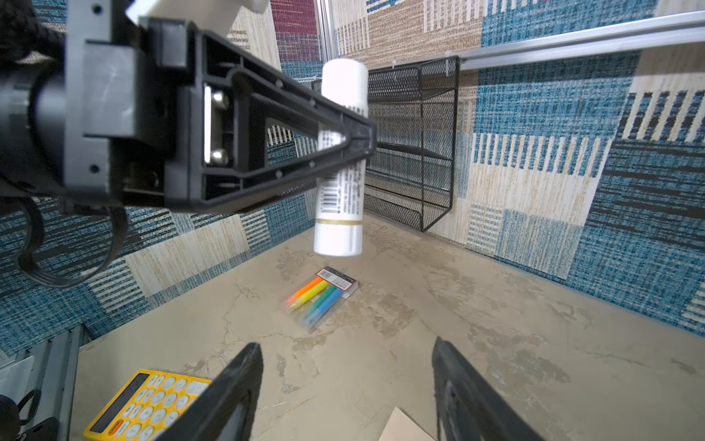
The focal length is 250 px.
Q: If this photo were flipped upside down, would the white glue stick located at <343, 83> appear below the yellow calculator located at <158, 395>?
A: yes
Q: If this photo were printed on clear film and viewed from the front, would the white glue stick located at <343, 83> be on the left or right of the yellow calculator located at <158, 395>?
A: right
Q: If the arms must not cross, with one working from the image's left and the other from its right, which object goes to the left arm, the yellow calculator located at <158, 395> or the white glue stick located at <343, 83>?
A: the yellow calculator
Q: A laser rangefinder at the camera fires one pulse that strikes both the white glue stick located at <343, 83> and the yellow calculator located at <158, 395>. Does the reflection off the white glue stick located at <343, 83> come back earlier?
A: yes
